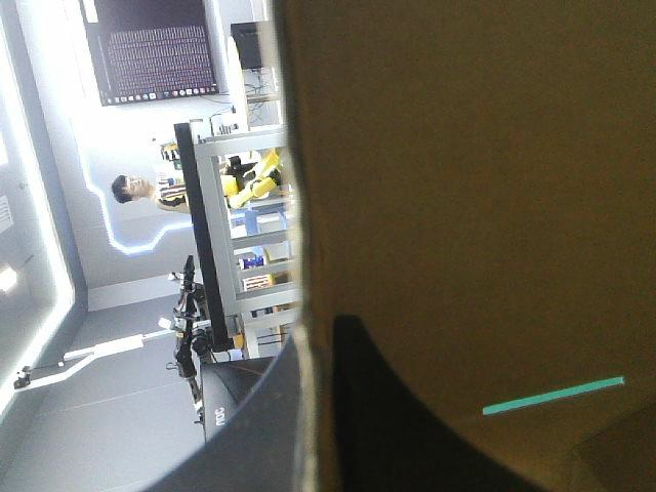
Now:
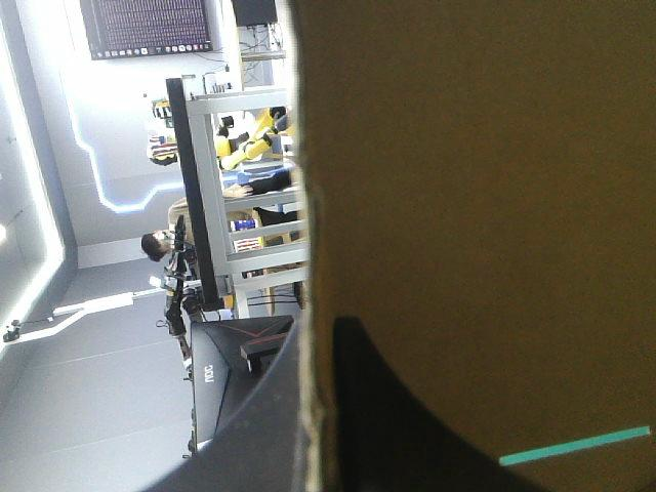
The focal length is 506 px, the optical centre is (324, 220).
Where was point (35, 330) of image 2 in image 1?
[45, 376]
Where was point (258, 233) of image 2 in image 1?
[267, 270]
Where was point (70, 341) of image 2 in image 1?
[80, 386]
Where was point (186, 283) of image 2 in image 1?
[195, 324]
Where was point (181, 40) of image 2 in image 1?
[188, 84]
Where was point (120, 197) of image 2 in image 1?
[130, 238]
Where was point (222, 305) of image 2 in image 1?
[232, 346]
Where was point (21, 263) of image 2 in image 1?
[31, 308]
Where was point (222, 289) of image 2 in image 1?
[232, 329]
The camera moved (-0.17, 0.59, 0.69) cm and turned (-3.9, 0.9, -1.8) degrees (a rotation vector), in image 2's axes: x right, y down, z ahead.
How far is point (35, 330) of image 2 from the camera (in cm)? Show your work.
Same point in image 1: (45, 376)
Lens distortion: small
Without the rotation = (45, 376) rotated by (3.9, -0.9, 1.8) degrees = (35, 331)
Disparity in y = 331 − 330 = 1 px, too small to triangulate
Depth ≈ 210.4 cm
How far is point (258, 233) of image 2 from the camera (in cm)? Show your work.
Same point in image 1: (267, 270)
Lens distortion: small
Without the rotation = (267, 270) rotated by (3.9, -0.9, 1.8) degrees = (258, 234)
Disparity in y = 234 − 233 = 1 px, too small to triangulate
Depth ≈ 237.0 cm
